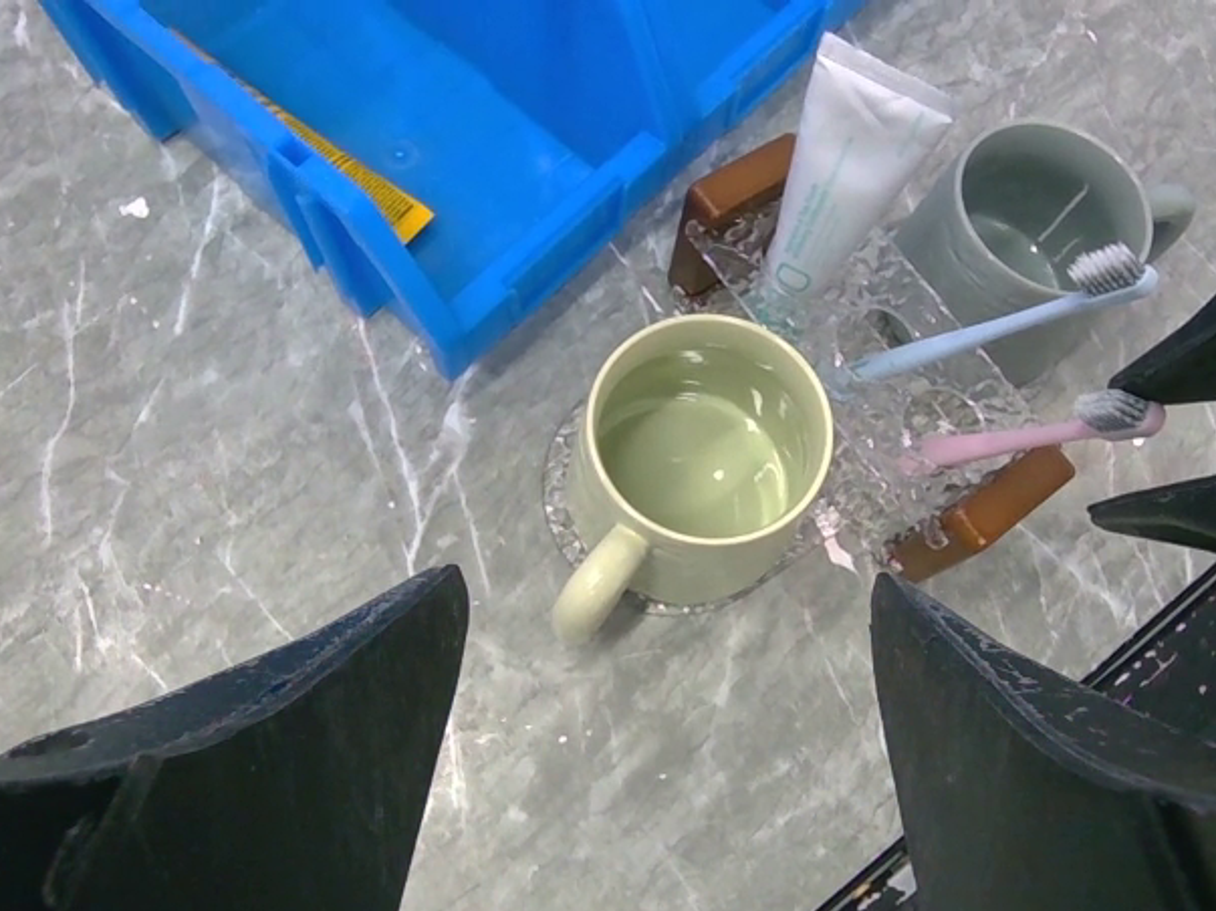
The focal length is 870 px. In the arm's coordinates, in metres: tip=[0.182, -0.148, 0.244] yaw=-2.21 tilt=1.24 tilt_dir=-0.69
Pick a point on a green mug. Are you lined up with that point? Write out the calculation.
Green mug: pixel (706, 428)
Spot straight below the gripper: (596, 715)
Error right in the picture ≈ 0.043 m
Error up in the picture ≈ 0.129 m
Picture right, in the arm's axes = (cos(yaw), sin(yaw)) = (cos(-2.21), sin(-2.21)) = (-0.597, -0.803)
Picture up, in the arm's axes = (-sin(yaw), cos(yaw)) = (0.803, -0.597)
Move = error right × picture right + error up × picture up = 0.043 × (-0.597, -0.803) + 0.129 × (0.803, -0.597) = (0.078, -0.112) m
Goal = tip + move = (0.182, -0.148) + (0.078, -0.112) = (0.260, -0.260) m
Length of the move = √(0.078² + (-0.112)²) = 0.136 m
Lined up (within 0.02 m)? 0.136 ≥ 0.02, so no
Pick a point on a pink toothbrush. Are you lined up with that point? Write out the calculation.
Pink toothbrush: pixel (1116, 414)
Spot straight below the gripper: (596, 715)
Error right in the picture ≈ 0.130 m
Error up in the picture ≈ 0.069 m
Picture right, in the arm's axes = (cos(yaw), sin(yaw)) = (cos(-2.21), sin(-2.21)) = (-0.597, -0.803)
Picture up, in the arm's axes = (-sin(yaw), cos(yaw)) = (0.803, -0.597)
Move = error right × picture right + error up × picture up = 0.130 × (-0.597, -0.803) + 0.069 × (0.803, -0.597) = (-0.022, -0.146) m
Goal = tip + move = (0.182, -0.148) + (-0.022, -0.146) = (0.160, -0.294) m
Length of the move = √((-0.022)² + (-0.146)²) = 0.148 m
Lined up (within 0.02 m)? 0.148 ≥ 0.02, so no
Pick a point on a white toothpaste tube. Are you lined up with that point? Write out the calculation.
White toothpaste tube: pixel (872, 121)
Spot straight below the gripper: (596, 715)
Error right in the picture ≈ 0.074 m
Error up in the picture ≈ 0.181 m
Picture right, in the arm's axes = (cos(yaw), sin(yaw)) = (cos(-2.21), sin(-2.21)) = (-0.597, -0.803)
Picture up, in the arm's axes = (-sin(yaw), cos(yaw)) = (0.803, -0.597)
Move = error right × picture right + error up × picture up = 0.074 × (-0.597, -0.803) + 0.181 × (0.803, -0.597) = (0.101, -0.167) m
Goal = tip + move = (0.182, -0.148) + (0.101, -0.167) = (0.283, -0.315) m
Length of the move = √(0.101² + (-0.167)²) = 0.195 m
Lined up (within 0.02 m)? 0.195 ≥ 0.02, so no
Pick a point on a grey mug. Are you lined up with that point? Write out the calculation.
Grey mug: pixel (1039, 196)
Spot straight below the gripper: (596, 715)
Error right in the picture ≈ 0.200 m
Error up in the picture ≈ 0.249 m
Picture right, in the arm's axes = (cos(yaw), sin(yaw)) = (cos(-2.21), sin(-2.21)) = (-0.597, -0.803)
Picture up, in the arm's axes = (-sin(yaw), cos(yaw)) = (0.803, -0.597)
Move = error right × picture right + error up × picture up = 0.200 × (-0.597, -0.803) + 0.249 × (0.803, -0.597) = (0.081, -0.309) m
Goal = tip + move = (0.182, -0.148) + (0.081, -0.309) = (0.263, -0.457) m
Length of the move = √(0.081² + (-0.309)²) = 0.319 m
Lined up (within 0.02 m)? 0.319 ≥ 0.02, so no
